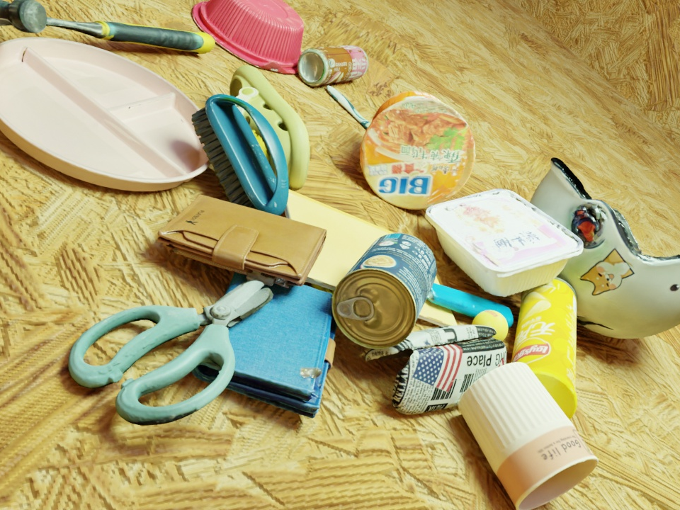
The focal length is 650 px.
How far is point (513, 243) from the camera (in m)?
0.786
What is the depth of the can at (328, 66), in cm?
106.5
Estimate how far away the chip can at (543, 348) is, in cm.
73.7
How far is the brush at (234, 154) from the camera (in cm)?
67.0
